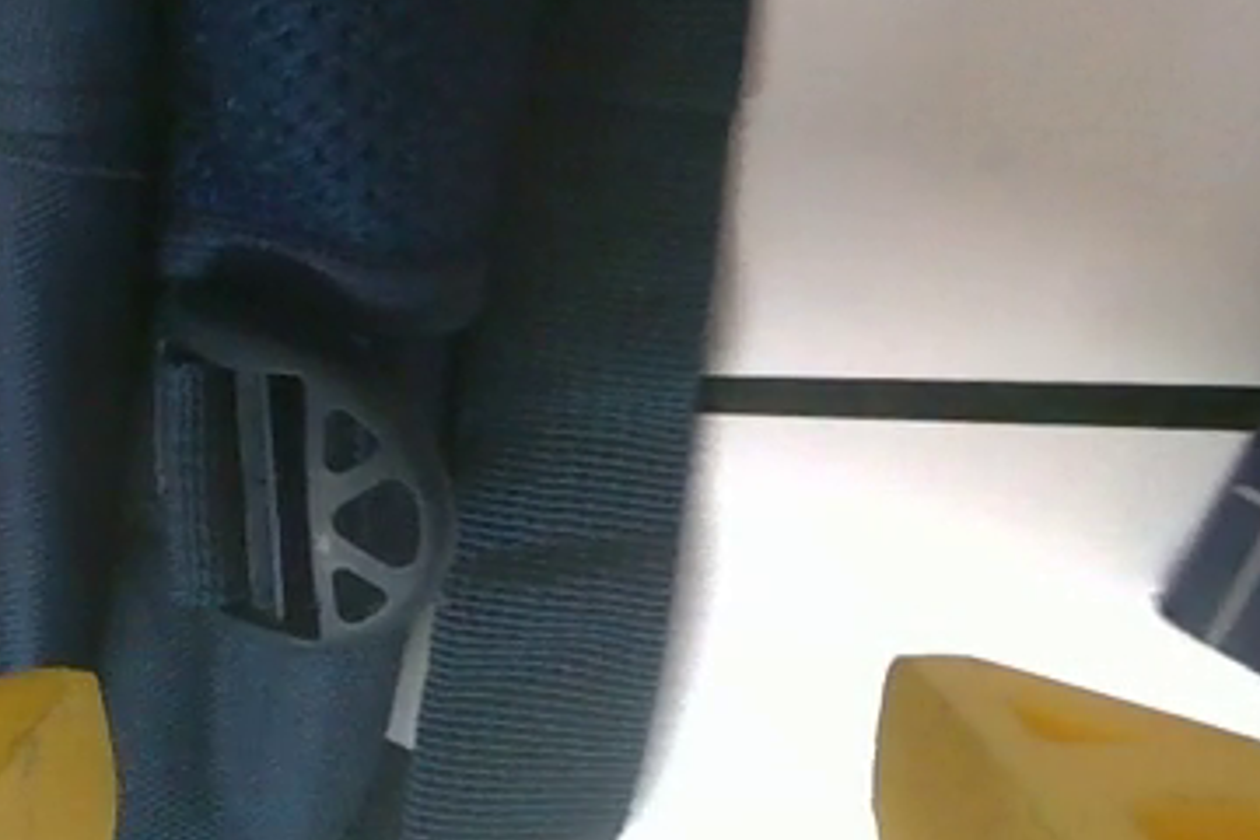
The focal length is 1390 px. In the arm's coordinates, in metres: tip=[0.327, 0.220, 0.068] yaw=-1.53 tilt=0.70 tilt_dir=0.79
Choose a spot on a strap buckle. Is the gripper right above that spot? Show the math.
Strap buckle: at (306, 495)
Going straight down, the gripper lands at: (763, 567)
Gap right in the picture ~ -0.032 m
Gap up in the picture ~ 0.011 m
Picture right, in the arm's axes = (cos(yaw), sin(yaw)) = (cos(-1.53), sin(-1.53)) = (0.041, -0.999)
Picture up, in the arm's axes = (-sin(yaw), cos(yaw)) = (0.999, 0.041)
Move = gap right * picture right + gap up * picture up = -0.032 * (0.041, -0.999) + 0.011 * (0.999, 0.041) = (0.010, 0.032) m
Goal = tip + move = (0.327, 0.220) + (0.010, 0.032) = (0.337, 0.252) m
Length of the move = sqrt(0.010**2 + 0.032**2) = 0.034 m
Lined up (within 0.02 m)? 0.034 >= 0.02, so no
